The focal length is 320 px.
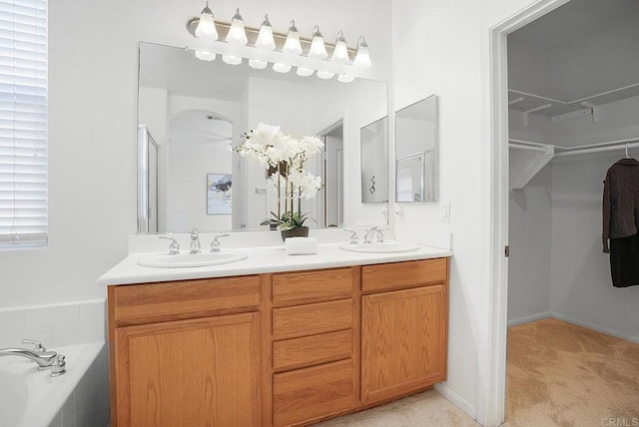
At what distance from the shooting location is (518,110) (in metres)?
2.80

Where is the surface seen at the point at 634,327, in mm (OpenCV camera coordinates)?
(2509, 910, 2547)

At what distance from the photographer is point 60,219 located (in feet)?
5.38

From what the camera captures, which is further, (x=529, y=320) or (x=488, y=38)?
(x=529, y=320)

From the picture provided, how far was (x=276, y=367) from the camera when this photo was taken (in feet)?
4.74

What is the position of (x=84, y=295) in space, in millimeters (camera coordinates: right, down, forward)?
(-1233, 432, 1677)

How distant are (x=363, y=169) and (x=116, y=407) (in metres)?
1.90

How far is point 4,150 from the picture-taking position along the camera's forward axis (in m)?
1.59

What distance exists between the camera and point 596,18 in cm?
241

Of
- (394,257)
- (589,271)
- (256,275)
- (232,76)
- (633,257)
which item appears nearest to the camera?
(256,275)

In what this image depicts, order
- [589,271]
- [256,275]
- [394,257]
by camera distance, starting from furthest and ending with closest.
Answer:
1. [589,271]
2. [394,257]
3. [256,275]

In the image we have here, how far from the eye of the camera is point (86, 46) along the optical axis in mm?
1666

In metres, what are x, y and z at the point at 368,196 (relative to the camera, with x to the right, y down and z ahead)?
(0.36, -0.13, 2.34)

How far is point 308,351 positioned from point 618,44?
10.9 ft

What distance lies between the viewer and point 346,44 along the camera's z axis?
2246mm

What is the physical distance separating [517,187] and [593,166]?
0.72 metres

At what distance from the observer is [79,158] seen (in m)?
1.66

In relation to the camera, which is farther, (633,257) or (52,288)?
(633,257)

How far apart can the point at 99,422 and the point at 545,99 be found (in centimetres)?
348

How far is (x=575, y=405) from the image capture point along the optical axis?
5.72 feet

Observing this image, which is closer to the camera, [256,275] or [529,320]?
[256,275]

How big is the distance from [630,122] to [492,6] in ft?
6.15

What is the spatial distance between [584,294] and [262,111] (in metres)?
3.18
